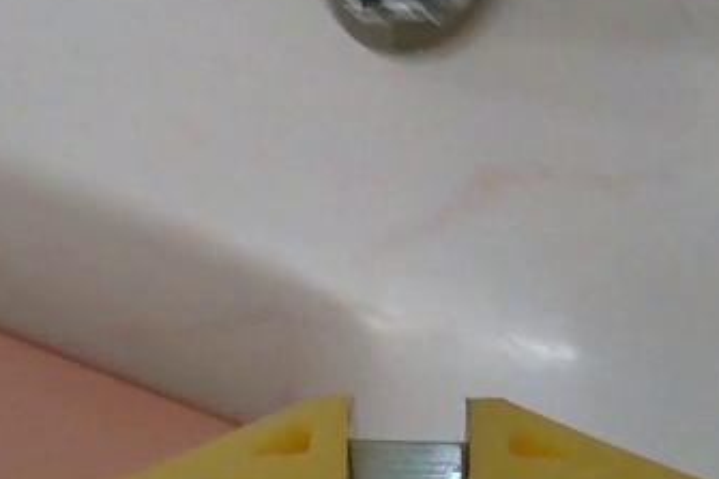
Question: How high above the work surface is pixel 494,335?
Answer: 0 mm

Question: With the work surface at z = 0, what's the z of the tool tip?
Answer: 60 mm

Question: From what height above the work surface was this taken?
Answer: 139 mm

